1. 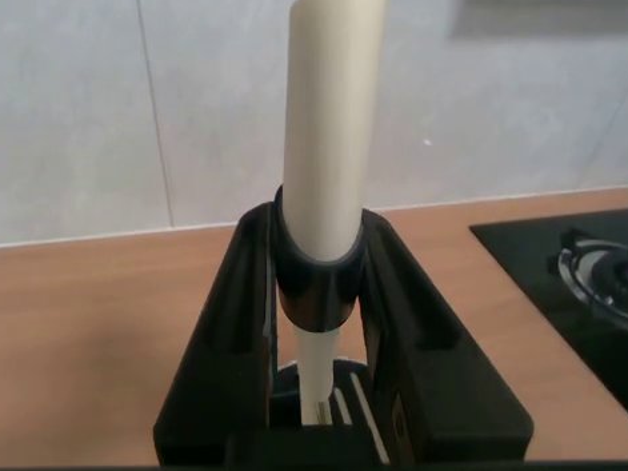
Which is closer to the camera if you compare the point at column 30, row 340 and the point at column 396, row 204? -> the point at column 30, row 340
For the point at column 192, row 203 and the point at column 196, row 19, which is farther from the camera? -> the point at column 192, row 203
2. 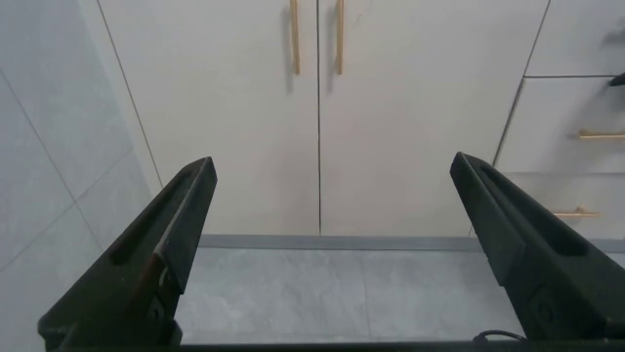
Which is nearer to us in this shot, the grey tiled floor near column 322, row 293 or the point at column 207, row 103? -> the point at column 207, row 103
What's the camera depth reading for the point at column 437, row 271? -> 37.0 inches
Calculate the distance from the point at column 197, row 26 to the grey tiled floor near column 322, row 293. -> 28.6 inches
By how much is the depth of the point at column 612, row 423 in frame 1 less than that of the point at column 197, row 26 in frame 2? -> 3.3 inches
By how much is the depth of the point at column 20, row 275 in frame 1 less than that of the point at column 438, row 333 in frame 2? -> 9.5 inches
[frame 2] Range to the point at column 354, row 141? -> 28.8 inches
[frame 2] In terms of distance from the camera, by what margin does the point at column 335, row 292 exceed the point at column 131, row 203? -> 6.3 inches
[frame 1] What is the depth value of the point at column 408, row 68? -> 25.2 inches
